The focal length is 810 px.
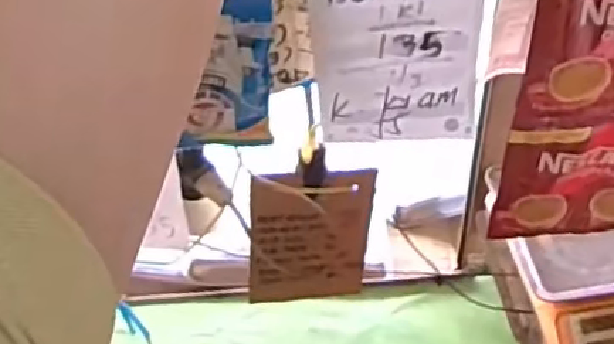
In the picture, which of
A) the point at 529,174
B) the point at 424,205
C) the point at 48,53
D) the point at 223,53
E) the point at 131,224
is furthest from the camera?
the point at 424,205

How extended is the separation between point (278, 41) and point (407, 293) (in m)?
0.94

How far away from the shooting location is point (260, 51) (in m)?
0.48

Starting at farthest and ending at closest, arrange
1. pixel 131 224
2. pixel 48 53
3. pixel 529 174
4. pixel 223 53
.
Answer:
pixel 529 174 > pixel 223 53 > pixel 131 224 > pixel 48 53

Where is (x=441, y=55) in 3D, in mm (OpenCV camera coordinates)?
(87, -75, 518)

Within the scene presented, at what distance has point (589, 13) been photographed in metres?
0.48

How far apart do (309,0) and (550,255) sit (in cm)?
79.8

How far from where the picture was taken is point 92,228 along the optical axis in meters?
0.16

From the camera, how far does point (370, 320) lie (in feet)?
4.48

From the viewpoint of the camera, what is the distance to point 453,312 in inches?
52.70

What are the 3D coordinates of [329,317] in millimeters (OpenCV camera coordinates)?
(39, 250, 1381)

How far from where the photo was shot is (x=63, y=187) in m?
0.16

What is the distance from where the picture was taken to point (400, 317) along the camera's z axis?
1.36 metres

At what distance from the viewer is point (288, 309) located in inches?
54.79

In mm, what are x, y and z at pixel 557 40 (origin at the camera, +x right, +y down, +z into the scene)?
(157, -83, 499)

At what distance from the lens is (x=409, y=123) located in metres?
0.56

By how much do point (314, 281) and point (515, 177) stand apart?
0.44 metres

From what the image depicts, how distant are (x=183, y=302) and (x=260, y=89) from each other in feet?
3.20

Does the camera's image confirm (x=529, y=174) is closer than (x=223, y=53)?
No

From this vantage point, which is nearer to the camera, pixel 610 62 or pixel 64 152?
pixel 64 152

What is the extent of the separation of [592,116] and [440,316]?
83.5cm

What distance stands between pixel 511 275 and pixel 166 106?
105.6 centimetres

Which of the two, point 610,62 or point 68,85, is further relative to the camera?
point 610,62
